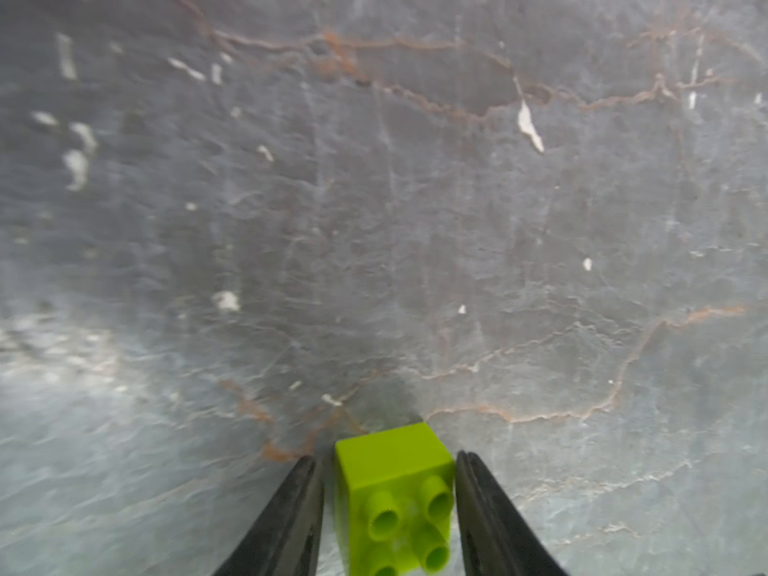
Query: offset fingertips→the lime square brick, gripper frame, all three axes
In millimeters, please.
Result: Right by 1 millimetre, then up by 8 millimetres, then back by 5 millimetres
